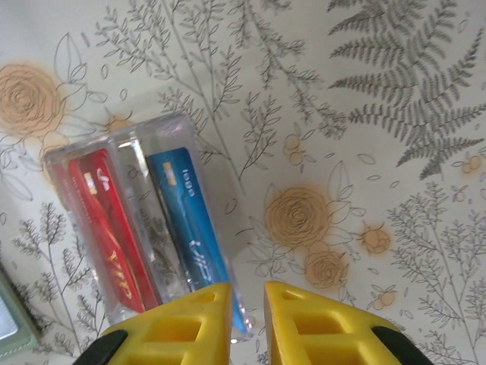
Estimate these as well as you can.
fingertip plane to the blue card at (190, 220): 4 centimetres.
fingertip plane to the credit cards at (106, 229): 6 centimetres.
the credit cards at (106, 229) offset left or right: Left: 7 centimetres.
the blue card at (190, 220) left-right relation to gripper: Left.
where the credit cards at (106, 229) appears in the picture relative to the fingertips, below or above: Above.
